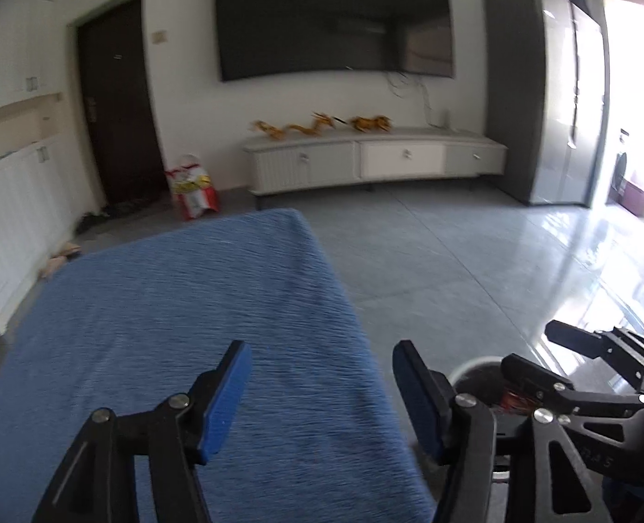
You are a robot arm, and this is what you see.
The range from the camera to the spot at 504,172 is 1.749 metres.
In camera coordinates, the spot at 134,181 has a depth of 2.163 metres.
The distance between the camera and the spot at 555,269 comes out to 1.052 metres.
